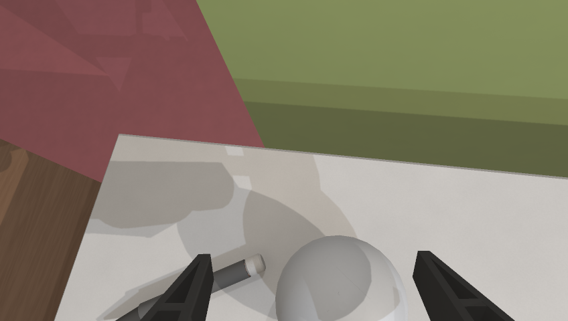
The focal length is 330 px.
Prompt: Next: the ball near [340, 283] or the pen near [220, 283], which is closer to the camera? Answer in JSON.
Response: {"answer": "ball"}

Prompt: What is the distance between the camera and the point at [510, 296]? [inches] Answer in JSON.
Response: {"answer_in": 6.4}

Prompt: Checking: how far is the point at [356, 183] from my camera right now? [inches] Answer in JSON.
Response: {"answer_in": 7.5}

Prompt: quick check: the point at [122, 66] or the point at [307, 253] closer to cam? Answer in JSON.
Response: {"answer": "point at [307, 253]"}

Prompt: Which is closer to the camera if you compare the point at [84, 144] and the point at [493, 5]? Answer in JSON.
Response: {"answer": "point at [493, 5]"}

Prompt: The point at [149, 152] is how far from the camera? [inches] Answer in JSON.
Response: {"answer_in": 8.5}

